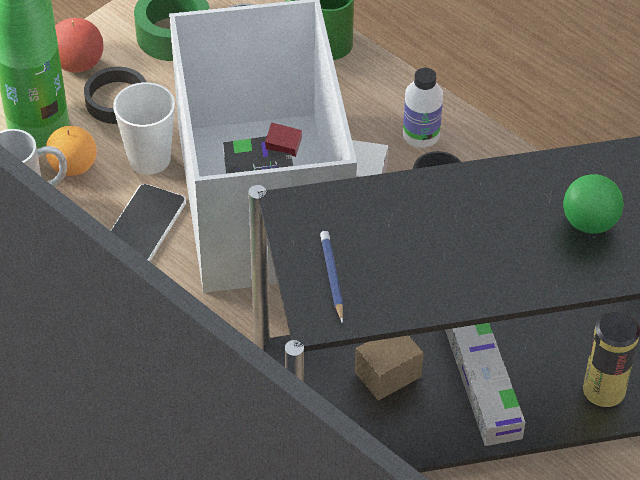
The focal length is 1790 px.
Camera-to-phone located at <148, 218> range?
Answer: ~242 centimeters
does the can located at <611, 358> sit further than 300 centimeters away from the lens
Return a boolean.
Answer: false
camera to the block located at <283, 139> distance pls
Answer: ~228 centimeters
Could you work out the distance between the block located at <283, 139> and the pencil located at <332, 273>?
Answer: ~35 centimeters
